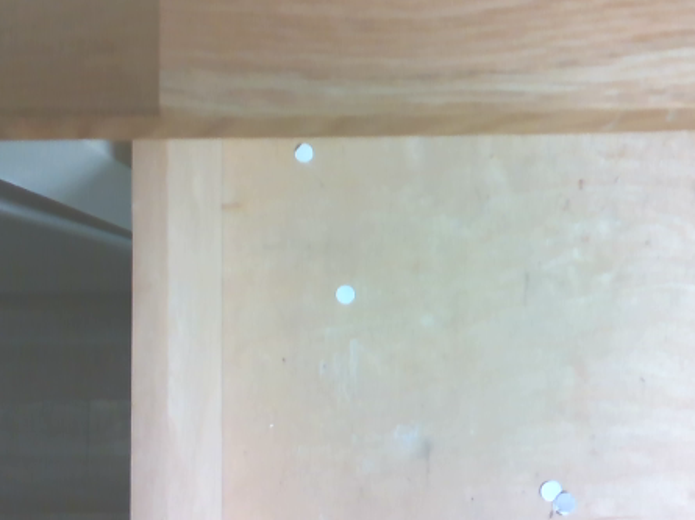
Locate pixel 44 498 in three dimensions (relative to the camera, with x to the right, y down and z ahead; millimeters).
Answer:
(-398, 315, 1280)

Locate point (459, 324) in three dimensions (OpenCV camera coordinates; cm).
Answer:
(4.7, 2.7, 39.4)

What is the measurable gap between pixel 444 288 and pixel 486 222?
3.3cm

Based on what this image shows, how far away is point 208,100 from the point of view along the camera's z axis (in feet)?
0.713

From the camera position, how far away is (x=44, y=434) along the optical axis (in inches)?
50.53

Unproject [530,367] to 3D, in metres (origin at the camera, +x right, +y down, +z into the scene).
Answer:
(0.076, 0.045, 0.392)

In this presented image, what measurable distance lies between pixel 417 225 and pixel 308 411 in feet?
0.297

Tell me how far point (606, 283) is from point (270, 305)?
0.141 metres

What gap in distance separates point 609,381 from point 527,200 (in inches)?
3.28

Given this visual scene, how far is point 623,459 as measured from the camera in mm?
388

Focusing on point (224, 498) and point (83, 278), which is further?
point (83, 278)

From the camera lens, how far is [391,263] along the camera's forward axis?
397 millimetres

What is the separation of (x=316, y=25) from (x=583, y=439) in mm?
239

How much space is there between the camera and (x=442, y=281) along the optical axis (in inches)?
15.57

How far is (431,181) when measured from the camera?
39.7 centimetres

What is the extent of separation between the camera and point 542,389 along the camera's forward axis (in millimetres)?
392

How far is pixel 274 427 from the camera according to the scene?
0.398 meters

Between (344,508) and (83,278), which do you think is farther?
(83,278)

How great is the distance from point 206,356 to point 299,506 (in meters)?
0.074

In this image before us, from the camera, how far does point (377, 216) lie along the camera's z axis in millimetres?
398
